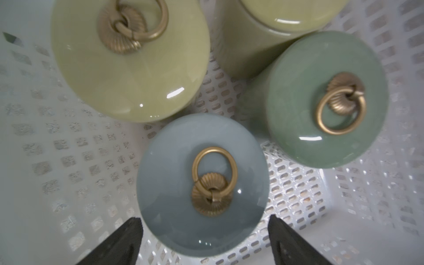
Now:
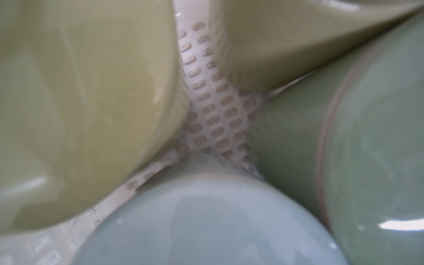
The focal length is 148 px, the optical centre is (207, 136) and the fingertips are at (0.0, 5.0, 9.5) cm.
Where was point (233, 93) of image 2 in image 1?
[227, 80]
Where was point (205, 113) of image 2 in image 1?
[207, 93]
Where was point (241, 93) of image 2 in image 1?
[232, 79]
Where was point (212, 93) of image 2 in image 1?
[212, 79]
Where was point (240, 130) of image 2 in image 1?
[231, 105]
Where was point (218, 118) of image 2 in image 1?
[216, 97]
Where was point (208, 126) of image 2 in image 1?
[209, 102]
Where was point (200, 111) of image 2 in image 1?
[204, 91]
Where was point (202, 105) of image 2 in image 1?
[205, 87]
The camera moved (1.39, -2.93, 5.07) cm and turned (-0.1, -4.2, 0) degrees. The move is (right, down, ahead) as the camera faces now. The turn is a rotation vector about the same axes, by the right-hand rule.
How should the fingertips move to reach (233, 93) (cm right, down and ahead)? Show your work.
Same point in image 1: (227, 80)
Lens distortion: small, but non-square pixels can throw off triangulation
Depth by eye: about 11.6 cm
Right of the camera: about 2.1 cm
Down from the camera: about -3.2 cm
From the fingertips = (right, down, depth) - fingertips = (2.1, -3.2, 11.6) - (0.0, 5.0, 9.5) = (2.1, -8.2, 2.1) cm
Would the fingertips close on that exact spot? no
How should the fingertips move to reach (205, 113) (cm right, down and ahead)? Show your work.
Same point in image 1: (207, 93)
Lens distortion: small
Without the rotation = (207, 93) rotated by (0.1, 4.2, 0) degrees = (218, 93)
Parallax in y = 93 - 113 = -20 px
Pixels from centre = 93 - 136 = -43 px
Depth = (focal length * move down - pixels from centre * move ahead) / parallax = (148 * (-2.93) - (-43) * 5.07) / (-20) = (-433.64 - (-218.01)) / (-20) = -215.63 / (-20) = 10.8 cm
Right of the camera = (x - centre x) * depth / focal length = (205 - 207) * 10.8 / 148 = -0.1 cm
Down from the camera = (y - centre y) * depth / focal length = (113 - 136) * 10.8 / 148 = -1.7 cm
From the fingertips = (right, down, depth) - fingertips = (-0.1, -1.7, 10.8) - (0.0, 5.0, 9.5) = (-0.1, -6.7, 1.3) cm
Would the fingertips close on that exact spot? no
